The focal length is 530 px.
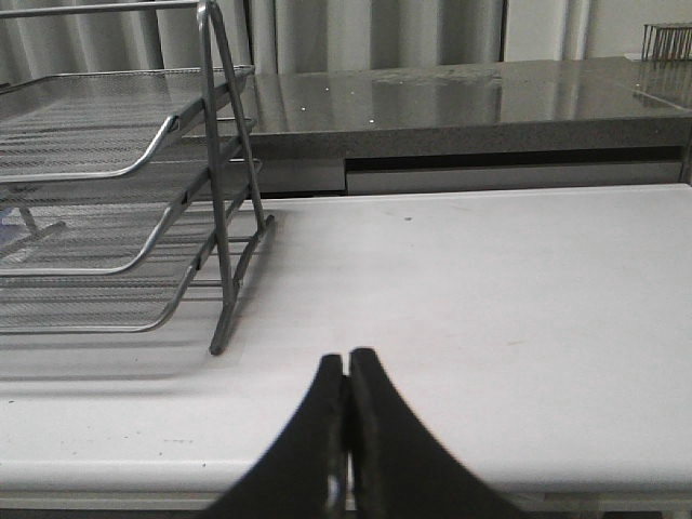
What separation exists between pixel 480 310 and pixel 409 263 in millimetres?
110

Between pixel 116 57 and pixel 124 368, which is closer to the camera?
pixel 124 368

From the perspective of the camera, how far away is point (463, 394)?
1.265 ft

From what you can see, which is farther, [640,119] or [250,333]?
[640,119]

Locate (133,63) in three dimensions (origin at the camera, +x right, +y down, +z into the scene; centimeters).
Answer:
(-51.0, -44.8, 130.9)

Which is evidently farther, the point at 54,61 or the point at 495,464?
the point at 54,61

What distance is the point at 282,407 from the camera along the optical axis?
0.38 meters

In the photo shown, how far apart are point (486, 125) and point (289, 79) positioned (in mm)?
614

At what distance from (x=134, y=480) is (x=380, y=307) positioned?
9.59 inches

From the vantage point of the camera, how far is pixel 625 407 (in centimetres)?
36.6

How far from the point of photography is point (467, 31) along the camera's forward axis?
1.23m

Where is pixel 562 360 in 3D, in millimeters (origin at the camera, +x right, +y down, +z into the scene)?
(170, 87, 413)

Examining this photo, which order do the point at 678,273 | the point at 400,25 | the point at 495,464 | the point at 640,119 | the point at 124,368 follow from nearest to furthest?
the point at 495,464 < the point at 124,368 < the point at 678,273 < the point at 640,119 < the point at 400,25

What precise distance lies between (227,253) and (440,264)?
223 millimetres

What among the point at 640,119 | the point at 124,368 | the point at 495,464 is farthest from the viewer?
the point at 640,119

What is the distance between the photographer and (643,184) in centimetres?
73.1

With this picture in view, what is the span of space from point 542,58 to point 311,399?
1293 millimetres

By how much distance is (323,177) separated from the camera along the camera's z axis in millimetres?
745

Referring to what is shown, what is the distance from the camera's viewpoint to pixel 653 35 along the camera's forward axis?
111.4 cm

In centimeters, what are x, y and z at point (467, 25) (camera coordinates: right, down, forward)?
(28.6, -50.7, 122.6)

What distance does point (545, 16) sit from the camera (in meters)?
1.18

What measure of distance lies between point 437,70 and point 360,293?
0.81 meters

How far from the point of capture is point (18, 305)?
0.51m
